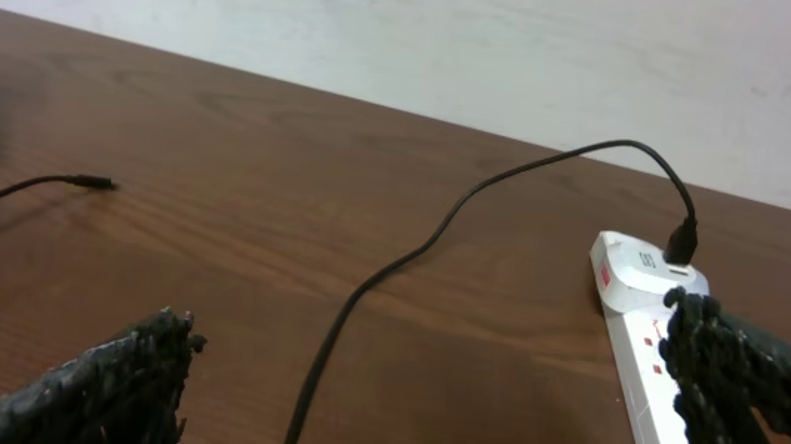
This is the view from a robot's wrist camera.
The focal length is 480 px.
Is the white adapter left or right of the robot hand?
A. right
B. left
A

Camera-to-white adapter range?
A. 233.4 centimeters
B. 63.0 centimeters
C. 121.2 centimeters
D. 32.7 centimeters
D

